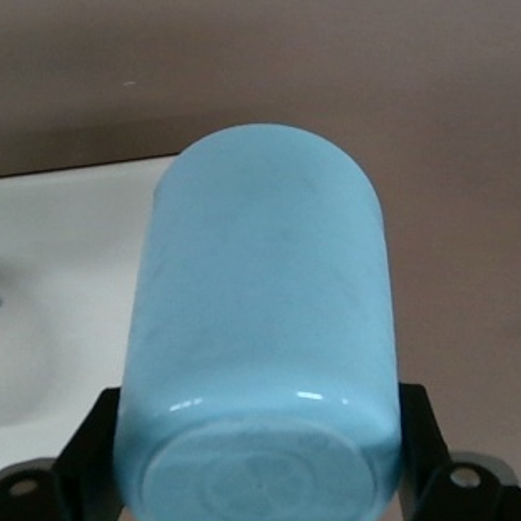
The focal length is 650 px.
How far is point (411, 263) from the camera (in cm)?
40.4
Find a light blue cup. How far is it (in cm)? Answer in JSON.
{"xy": [257, 436], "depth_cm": 11.7}
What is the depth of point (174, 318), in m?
0.13
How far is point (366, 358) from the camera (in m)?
0.13
